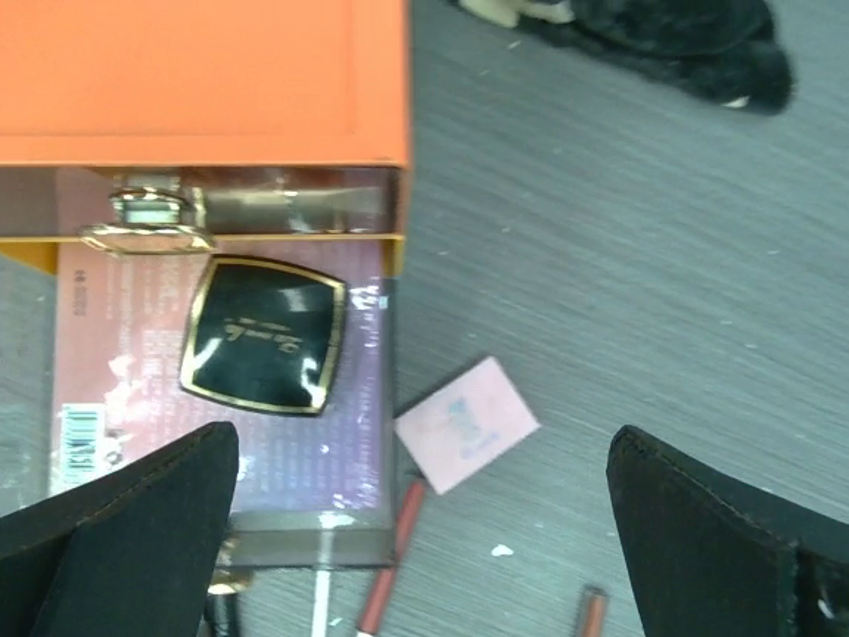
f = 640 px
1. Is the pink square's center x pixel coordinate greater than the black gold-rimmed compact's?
Yes.
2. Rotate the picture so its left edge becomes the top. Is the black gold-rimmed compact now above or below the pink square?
Above.
